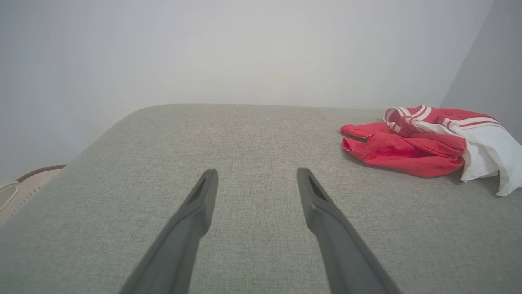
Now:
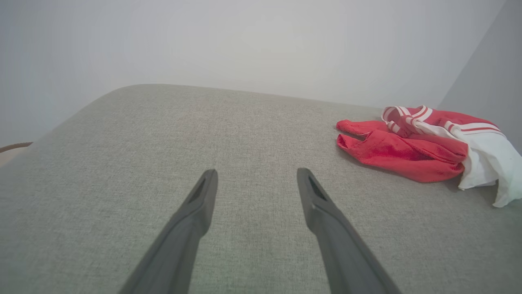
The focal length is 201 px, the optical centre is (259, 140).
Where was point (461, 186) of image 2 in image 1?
[463, 178]
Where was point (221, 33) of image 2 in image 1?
[226, 52]
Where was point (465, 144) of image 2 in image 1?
[463, 139]
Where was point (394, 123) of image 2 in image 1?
[395, 124]
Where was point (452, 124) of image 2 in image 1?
[450, 121]
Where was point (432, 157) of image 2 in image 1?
[433, 153]
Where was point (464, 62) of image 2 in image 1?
[463, 58]
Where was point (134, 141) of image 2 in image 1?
[158, 158]
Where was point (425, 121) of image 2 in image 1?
[424, 120]
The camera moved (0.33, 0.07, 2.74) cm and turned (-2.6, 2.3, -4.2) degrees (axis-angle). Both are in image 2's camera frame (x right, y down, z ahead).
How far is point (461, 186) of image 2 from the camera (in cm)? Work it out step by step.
Same point in image 1: (463, 178)
Lens distortion: too large to triangulate
Estimated depth ≈ 24.4 cm
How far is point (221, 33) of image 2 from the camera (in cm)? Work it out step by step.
Same point in image 1: (226, 52)
Lens distortion: small
With the camera's turn undone = (226, 52) rotated by (2.6, -2.3, 4.2) degrees = (224, 38)
Parallax in y = 38 - 33 = 5 px, too small to triangulate
Estimated depth ≈ 56.9 cm
